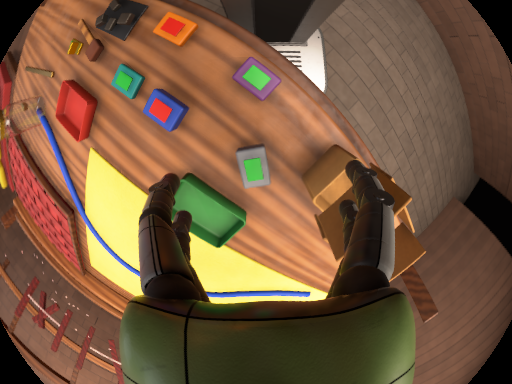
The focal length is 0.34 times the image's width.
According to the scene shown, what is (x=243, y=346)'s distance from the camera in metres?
0.02

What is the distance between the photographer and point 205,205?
0.33 meters

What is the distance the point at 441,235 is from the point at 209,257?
2.44 metres

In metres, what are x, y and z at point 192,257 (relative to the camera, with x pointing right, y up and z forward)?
(-0.165, -0.170, 0.405)

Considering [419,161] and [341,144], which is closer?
[341,144]

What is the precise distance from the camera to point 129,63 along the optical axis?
0.618 ft

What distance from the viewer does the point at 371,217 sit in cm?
5.8

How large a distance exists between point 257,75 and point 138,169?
0.28m

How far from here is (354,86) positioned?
0.78 meters

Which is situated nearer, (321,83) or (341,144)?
(341,144)

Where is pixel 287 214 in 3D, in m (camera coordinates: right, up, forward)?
(0.063, -0.045, 0.341)

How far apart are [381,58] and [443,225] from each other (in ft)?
6.53

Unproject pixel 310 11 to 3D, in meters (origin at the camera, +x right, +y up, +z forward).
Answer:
(0.138, 0.456, 0.246)

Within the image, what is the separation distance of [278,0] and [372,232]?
467mm

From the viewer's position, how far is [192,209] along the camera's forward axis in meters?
0.33

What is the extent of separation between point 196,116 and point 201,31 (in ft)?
0.49

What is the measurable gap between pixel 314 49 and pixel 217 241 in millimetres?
790

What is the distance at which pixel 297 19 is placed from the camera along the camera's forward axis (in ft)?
0.98

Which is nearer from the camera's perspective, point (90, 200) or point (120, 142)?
point (120, 142)

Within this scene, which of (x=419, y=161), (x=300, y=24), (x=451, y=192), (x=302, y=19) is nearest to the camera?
(x=302, y=19)

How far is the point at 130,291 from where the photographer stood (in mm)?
596

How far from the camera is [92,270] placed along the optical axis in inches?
22.68

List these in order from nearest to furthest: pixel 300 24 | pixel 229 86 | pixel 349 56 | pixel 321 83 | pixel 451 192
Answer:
pixel 229 86, pixel 300 24, pixel 321 83, pixel 349 56, pixel 451 192
